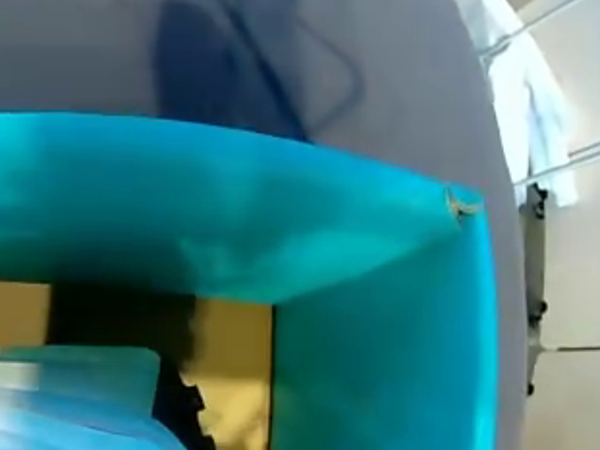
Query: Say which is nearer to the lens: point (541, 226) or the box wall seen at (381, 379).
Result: the box wall seen at (381, 379)
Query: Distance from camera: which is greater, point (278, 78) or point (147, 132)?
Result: point (278, 78)
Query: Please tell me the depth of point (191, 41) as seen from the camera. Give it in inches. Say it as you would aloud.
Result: ten inches
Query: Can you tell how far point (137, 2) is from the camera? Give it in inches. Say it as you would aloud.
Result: ten inches
